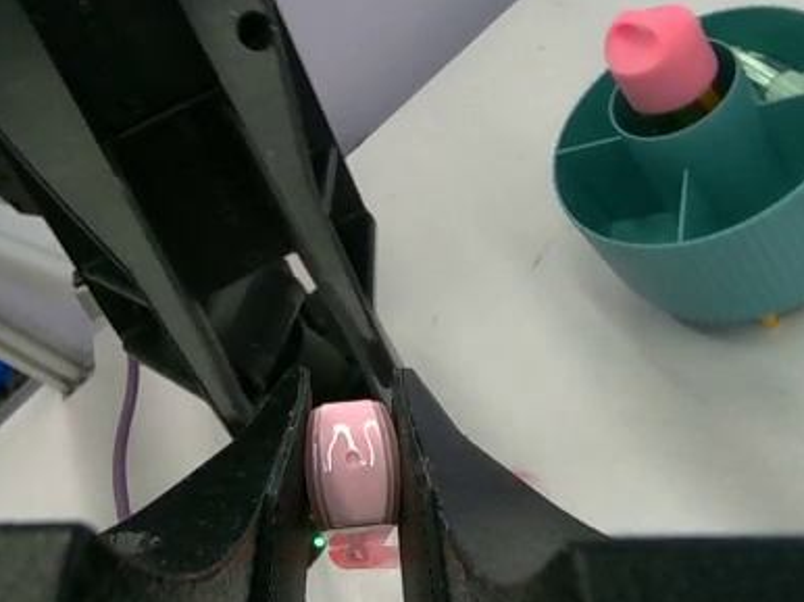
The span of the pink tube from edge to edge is 1.6 inches.
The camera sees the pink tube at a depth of 13.9 inches.
